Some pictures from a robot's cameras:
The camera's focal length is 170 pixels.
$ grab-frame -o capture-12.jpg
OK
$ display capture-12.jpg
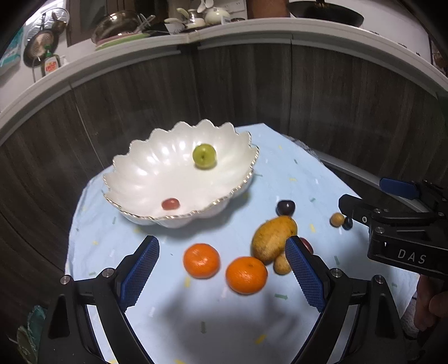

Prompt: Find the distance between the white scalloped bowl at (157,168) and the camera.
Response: 36.7 cm

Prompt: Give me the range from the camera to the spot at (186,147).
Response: 39.4 cm

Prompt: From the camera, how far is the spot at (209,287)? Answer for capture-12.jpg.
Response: 18.8 cm

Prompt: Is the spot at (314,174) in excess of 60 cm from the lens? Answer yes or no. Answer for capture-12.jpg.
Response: no

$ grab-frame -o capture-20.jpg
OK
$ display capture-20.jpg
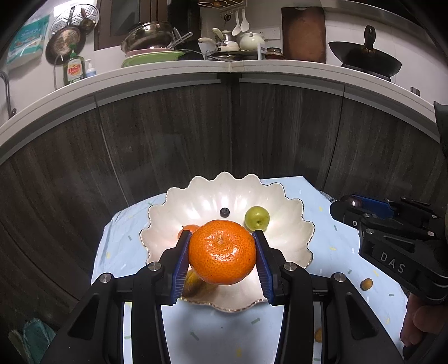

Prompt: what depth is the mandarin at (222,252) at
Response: 9.0 cm

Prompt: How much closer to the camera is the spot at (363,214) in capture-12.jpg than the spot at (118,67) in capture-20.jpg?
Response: 49.3 cm

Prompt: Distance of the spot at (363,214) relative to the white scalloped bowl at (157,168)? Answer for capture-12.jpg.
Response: 37.5 cm

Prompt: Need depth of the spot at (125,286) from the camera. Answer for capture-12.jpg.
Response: 6.1 cm

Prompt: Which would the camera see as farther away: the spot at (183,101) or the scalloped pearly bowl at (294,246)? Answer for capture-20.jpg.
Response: the spot at (183,101)

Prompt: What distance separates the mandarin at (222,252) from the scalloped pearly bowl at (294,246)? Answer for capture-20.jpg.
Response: 21.7 cm

